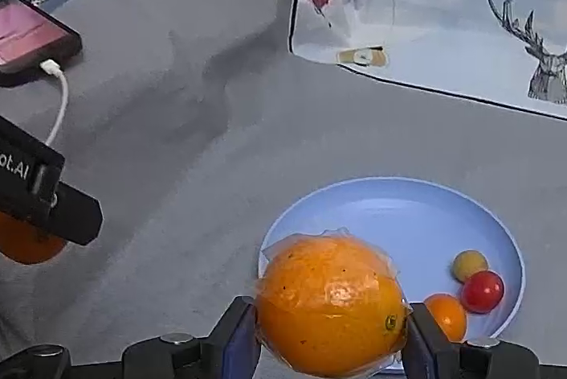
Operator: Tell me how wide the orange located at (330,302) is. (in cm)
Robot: 3.2
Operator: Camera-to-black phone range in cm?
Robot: 44.5
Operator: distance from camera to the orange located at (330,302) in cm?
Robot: 12.5
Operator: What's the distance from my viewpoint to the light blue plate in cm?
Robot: 49.7
